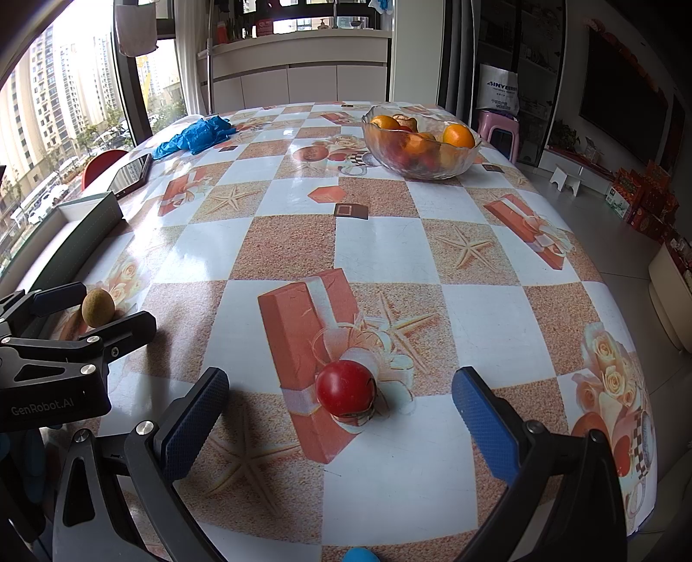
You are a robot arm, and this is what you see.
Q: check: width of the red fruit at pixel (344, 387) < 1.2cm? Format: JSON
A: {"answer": false}
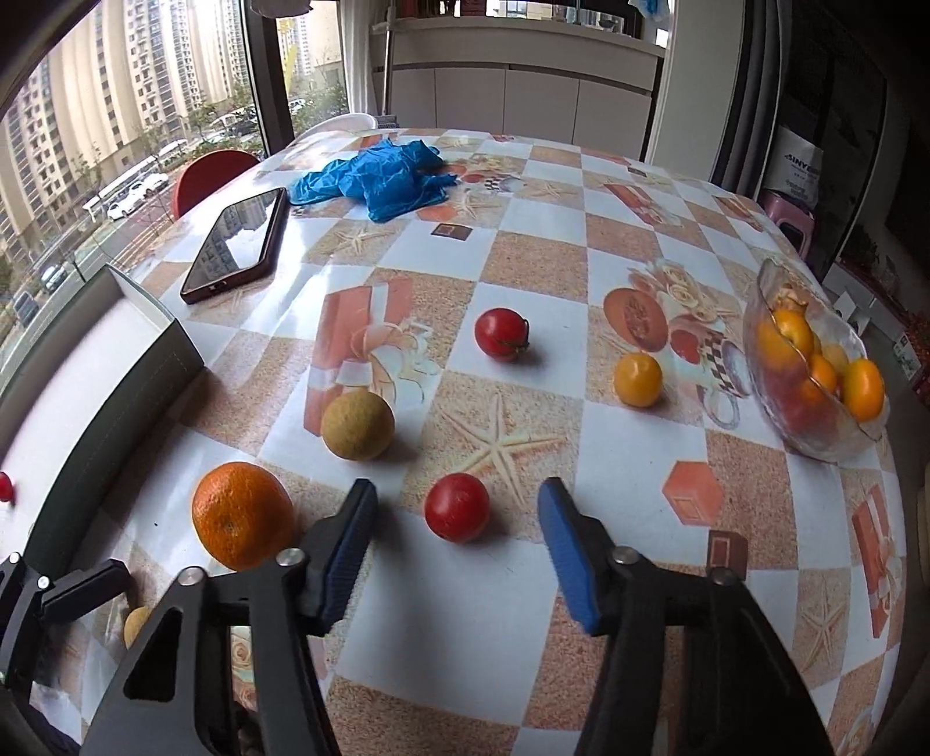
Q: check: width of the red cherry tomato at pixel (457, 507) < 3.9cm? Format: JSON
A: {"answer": true}
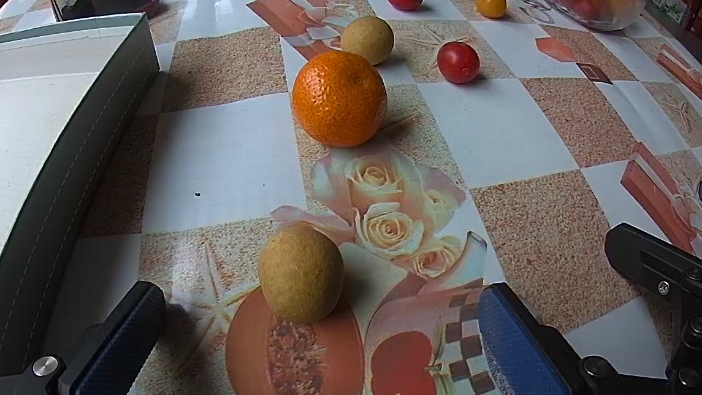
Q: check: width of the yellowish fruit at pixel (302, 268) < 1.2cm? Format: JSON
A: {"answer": false}
